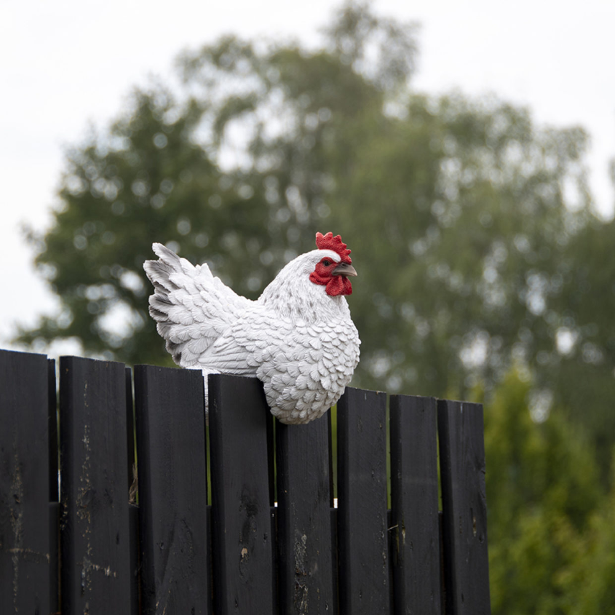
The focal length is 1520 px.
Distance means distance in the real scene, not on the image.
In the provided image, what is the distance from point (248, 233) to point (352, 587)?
81.5 feet

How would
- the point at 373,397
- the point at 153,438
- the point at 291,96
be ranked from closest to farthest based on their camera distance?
the point at 153,438 < the point at 373,397 < the point at 291,96

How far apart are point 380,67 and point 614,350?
11345mm

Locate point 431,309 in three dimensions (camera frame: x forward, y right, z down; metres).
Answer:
(26.31, 2.14, 0.03)

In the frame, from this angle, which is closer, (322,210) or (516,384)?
(516,384)

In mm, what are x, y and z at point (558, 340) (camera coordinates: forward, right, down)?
(25969, 4275, 561)

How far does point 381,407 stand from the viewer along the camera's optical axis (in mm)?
4848

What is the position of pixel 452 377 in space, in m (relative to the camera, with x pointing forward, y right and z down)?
(25.55, 2.44, 1.18)

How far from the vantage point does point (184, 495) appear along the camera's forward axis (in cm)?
369

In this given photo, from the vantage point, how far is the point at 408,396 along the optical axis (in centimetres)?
497

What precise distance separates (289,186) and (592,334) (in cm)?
914

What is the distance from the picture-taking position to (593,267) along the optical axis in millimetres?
24547

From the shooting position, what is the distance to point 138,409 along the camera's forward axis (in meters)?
3.58

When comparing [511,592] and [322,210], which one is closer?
[511,592]

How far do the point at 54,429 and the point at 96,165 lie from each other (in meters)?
23.8

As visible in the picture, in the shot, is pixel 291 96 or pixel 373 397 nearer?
pixel 373 397

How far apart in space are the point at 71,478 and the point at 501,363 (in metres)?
23.9

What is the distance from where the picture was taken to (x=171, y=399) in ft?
12.0

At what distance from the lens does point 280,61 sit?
32.2 meters

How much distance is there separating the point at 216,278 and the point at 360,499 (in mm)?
797

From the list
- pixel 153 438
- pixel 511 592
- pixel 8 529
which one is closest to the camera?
pixel 8 529

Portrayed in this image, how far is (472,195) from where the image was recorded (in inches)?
1061

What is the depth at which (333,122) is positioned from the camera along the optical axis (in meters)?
31.3
